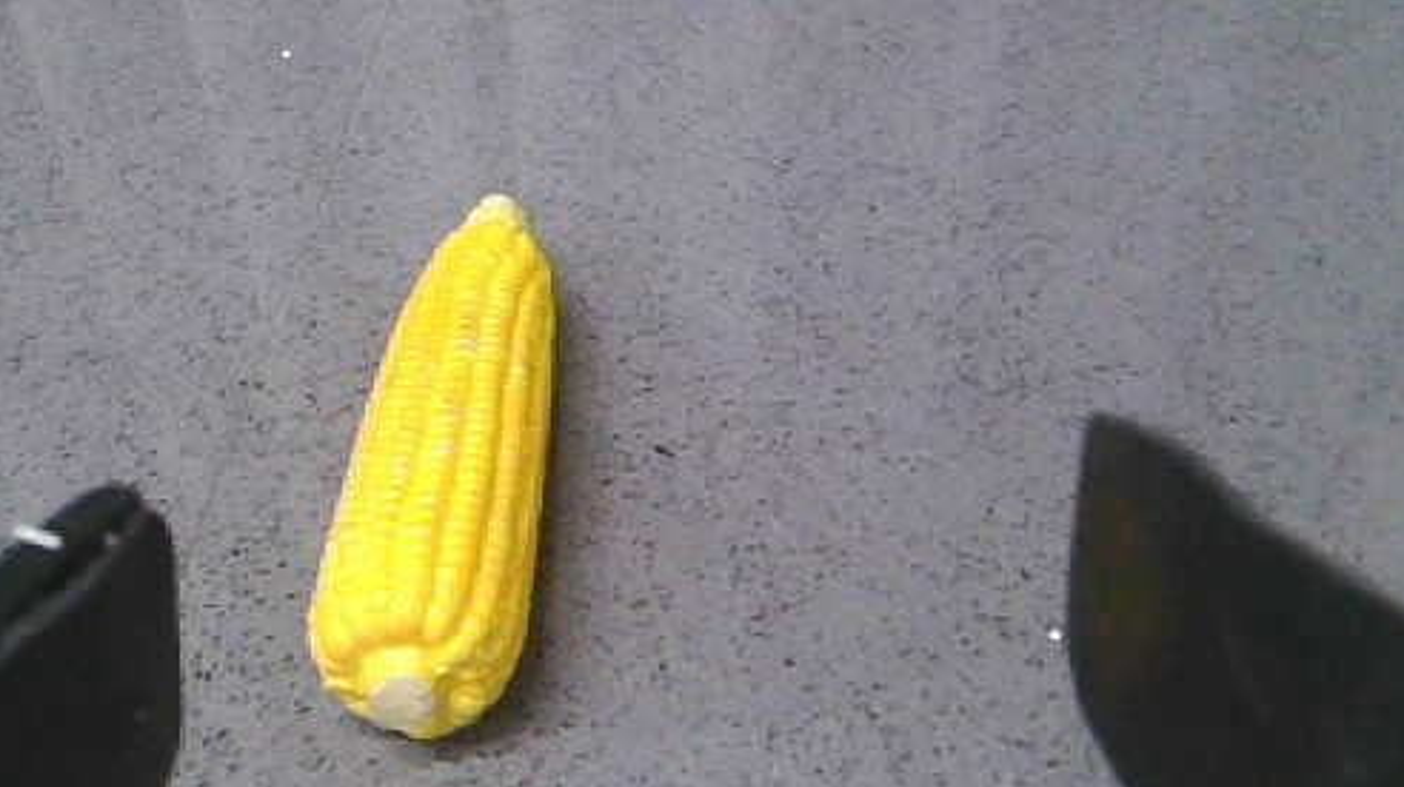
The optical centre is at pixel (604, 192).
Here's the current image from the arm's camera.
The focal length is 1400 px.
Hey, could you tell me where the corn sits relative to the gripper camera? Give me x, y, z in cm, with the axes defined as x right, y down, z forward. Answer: -3.9, 8.8, 29.9
